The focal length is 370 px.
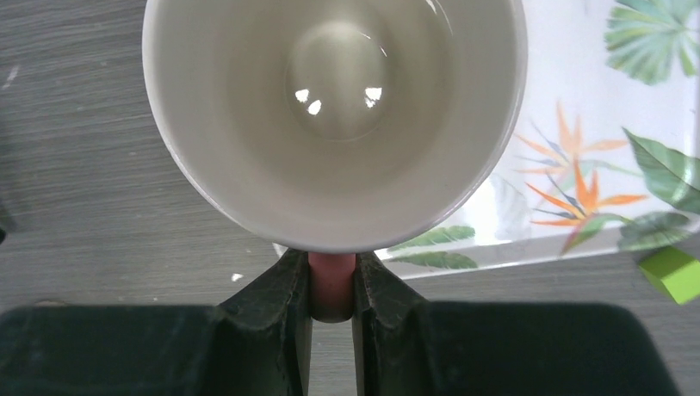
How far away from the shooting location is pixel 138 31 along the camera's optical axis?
0.884 ft

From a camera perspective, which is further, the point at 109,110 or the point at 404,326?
the point at 109,110

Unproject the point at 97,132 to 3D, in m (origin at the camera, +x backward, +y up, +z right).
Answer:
(-0.292, 0.053, -0.203)

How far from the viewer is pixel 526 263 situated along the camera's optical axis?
11.27 inches

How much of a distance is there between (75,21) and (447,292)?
353 millimetres

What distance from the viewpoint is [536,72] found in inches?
9.68

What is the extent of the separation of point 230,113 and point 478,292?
257 mm

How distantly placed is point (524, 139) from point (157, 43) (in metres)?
0.24

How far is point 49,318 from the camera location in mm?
32

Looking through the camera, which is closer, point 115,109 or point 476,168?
point 476,168

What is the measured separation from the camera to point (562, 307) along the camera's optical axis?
0.113 feet

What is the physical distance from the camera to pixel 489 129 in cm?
8.4

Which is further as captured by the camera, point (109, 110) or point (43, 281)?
point (43, 281)

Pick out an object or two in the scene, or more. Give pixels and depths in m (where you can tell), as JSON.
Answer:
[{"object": "leaf-print tray", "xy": [599, 205], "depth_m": 0.265}, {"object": "pink mug", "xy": [336, 101]}]

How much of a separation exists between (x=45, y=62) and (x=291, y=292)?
323 millimetres

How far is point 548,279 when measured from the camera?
28.7cm

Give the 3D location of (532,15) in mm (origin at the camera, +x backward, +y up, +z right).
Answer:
(-237, 116, 115)

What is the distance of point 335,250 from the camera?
86 millimetres
